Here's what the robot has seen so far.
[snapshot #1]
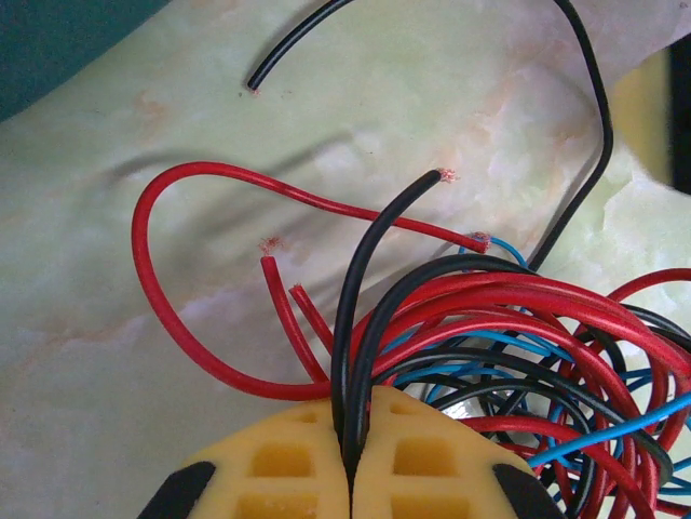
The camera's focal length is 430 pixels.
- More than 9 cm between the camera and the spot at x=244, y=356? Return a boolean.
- true
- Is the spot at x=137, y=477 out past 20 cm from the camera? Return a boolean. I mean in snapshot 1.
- false
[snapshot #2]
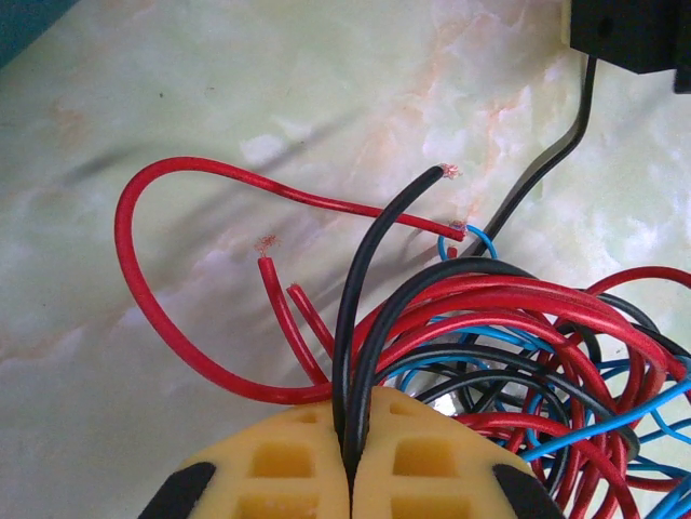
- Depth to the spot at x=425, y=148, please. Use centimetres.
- It's roughly 15 cm from the lens.
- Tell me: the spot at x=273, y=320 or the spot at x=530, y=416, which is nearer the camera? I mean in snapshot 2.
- The spot at x=530, y=416 is closer to the camera.
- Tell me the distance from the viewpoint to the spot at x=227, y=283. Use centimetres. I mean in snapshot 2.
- Estimated at 13 cm.
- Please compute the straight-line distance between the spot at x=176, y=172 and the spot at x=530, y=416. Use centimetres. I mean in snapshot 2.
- ~12 cm
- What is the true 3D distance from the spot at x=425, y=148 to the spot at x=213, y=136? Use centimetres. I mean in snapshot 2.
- Roughly 7 cm in a straight line.
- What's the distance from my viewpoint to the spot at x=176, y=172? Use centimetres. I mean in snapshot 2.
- It's 13 cm away.
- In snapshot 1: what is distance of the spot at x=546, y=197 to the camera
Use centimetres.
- About 15 cm.
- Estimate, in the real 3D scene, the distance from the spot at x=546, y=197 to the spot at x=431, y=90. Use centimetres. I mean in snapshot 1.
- Looks like 6 cm.
